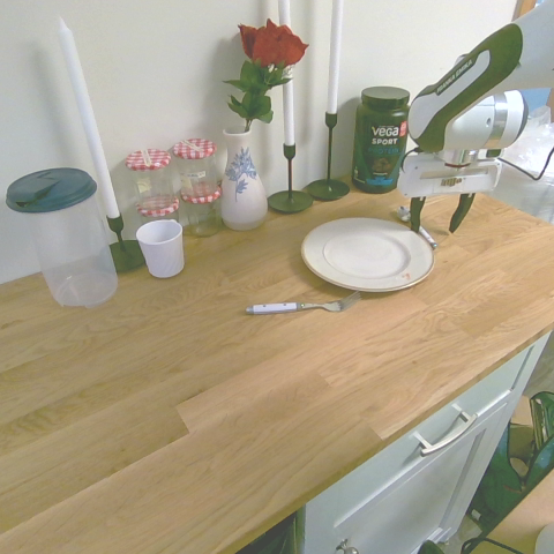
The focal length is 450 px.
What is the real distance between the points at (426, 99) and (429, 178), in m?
0.207
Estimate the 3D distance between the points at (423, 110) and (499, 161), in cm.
25.8
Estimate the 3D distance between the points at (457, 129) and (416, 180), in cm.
17.8
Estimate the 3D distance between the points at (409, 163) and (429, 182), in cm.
6.0
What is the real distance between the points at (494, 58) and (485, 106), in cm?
15.2
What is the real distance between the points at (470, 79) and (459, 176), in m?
0.310
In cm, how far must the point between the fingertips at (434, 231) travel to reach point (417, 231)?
4.8
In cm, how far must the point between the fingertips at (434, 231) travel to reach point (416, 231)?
5.0
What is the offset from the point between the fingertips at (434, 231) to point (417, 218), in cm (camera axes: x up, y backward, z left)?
2.2, 4.1, 4.9
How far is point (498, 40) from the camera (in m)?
0.527
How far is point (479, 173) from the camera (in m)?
0.869
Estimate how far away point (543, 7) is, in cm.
49.4
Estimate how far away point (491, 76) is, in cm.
54.3
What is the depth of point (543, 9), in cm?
49.3
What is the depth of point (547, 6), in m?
0.488
